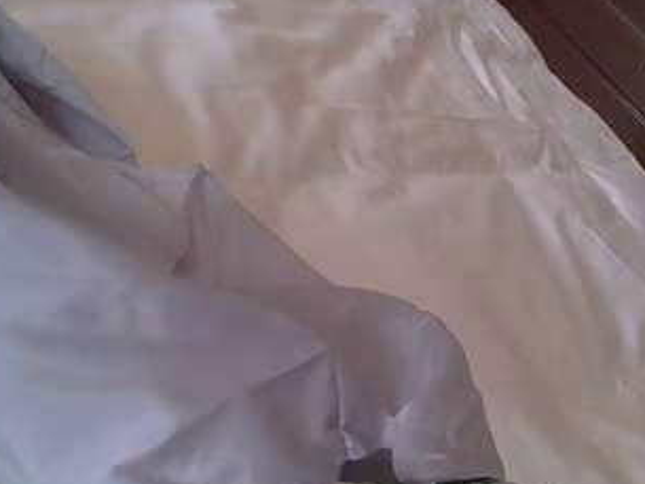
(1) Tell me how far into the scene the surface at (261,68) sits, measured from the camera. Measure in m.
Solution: 0.726m
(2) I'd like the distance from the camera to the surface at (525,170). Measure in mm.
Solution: 1065mm
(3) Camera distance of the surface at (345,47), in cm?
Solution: 94.1cm
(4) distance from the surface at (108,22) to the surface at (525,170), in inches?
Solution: 23.6in
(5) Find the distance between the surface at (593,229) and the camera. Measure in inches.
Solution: 42.0in
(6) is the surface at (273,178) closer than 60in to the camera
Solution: yes
